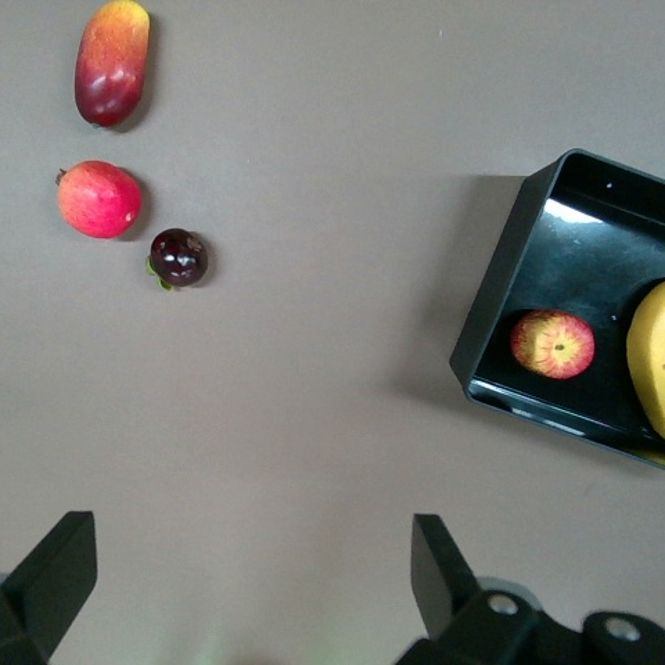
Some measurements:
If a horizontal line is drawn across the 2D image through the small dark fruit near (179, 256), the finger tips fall below it.
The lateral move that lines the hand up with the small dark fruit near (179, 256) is 99 mm to the left.
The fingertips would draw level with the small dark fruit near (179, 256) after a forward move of 391 mm.
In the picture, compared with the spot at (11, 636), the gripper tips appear higher.
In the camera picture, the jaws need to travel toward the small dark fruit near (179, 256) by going up.
